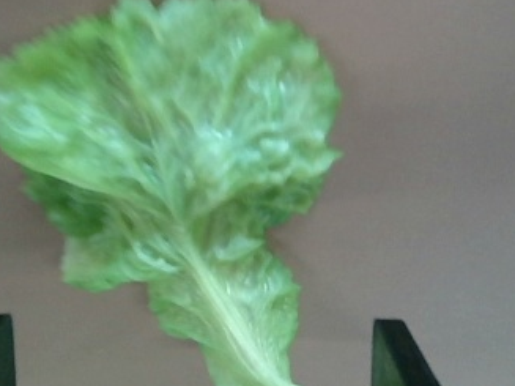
Distance from the jaw tips to the lettuce leaf at pixel [166, 126] along the approach axis?
Answer: 4.0 centimetres
